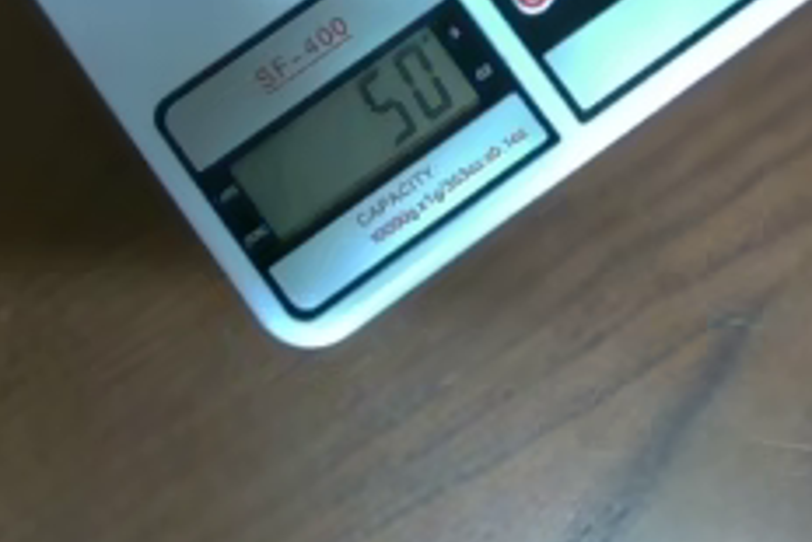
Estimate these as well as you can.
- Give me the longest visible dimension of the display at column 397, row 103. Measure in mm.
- about 51mm
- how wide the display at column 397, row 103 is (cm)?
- about 2.1cm
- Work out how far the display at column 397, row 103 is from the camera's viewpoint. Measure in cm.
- about 24.1cm
